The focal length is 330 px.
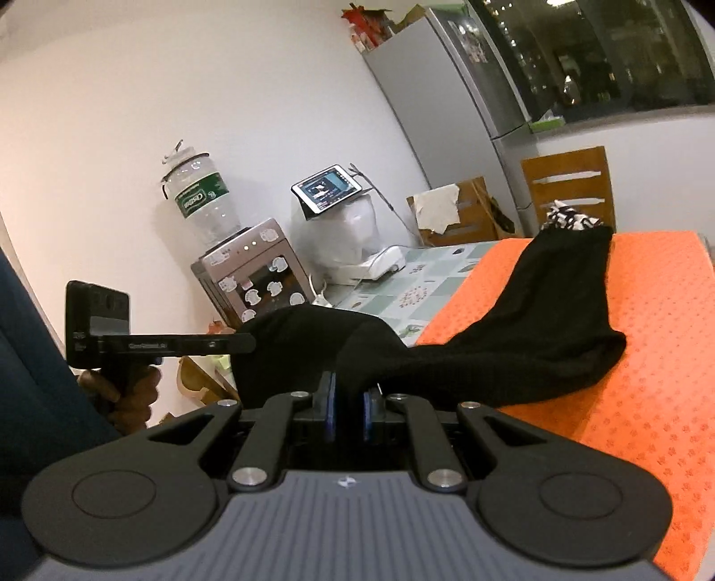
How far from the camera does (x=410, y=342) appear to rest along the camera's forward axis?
0.698 m

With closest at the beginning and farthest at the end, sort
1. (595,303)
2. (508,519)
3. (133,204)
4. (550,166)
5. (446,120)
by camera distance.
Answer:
(508,519)
(595,303)
(133,204)
(550,166)
(446,120)

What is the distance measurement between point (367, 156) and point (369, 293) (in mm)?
857

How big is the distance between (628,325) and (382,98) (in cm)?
170.0

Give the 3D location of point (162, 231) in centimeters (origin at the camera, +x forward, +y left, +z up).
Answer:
(101.7, 65.3, 24.6)

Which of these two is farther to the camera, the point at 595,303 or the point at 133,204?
the point at 133,204

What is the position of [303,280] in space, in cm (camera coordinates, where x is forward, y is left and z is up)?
(108.2, 15.1, 6.8)

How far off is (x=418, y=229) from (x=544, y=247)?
1015 millimetres

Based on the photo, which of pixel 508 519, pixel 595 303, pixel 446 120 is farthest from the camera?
pixel 446 120

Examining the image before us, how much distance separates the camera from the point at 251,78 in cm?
116.9

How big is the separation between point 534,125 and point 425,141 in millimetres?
751

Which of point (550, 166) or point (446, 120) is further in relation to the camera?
point (446, 120)

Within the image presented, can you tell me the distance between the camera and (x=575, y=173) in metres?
1.080

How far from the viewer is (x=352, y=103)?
4.872 feet

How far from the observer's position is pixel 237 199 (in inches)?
46.25

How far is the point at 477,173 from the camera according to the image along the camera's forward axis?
1540 mm

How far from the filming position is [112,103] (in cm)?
84.2

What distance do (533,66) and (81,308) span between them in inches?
91.58

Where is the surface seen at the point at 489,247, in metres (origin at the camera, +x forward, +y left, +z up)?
(0.924, -0.417, 0.162)

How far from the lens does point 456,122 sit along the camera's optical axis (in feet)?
4.706

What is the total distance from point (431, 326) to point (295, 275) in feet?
1.753

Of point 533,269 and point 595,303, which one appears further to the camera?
point 533,269

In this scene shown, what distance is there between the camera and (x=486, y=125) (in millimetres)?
1336
